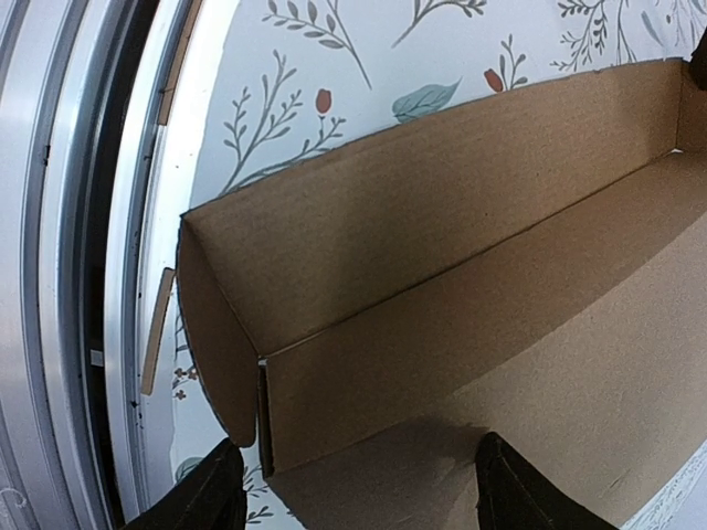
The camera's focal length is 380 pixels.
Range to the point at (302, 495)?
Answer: Roughly 8.2 centimetres.
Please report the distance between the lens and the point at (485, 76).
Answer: Roughly 13.1 centimetres.
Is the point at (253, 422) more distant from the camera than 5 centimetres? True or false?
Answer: True.
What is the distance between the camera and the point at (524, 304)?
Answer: Roughly 10.6 centimetres.
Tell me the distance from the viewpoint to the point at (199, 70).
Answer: Roughly 12.1 centimetres.
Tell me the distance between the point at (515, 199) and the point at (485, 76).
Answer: Roughly 5.1 centimetres.
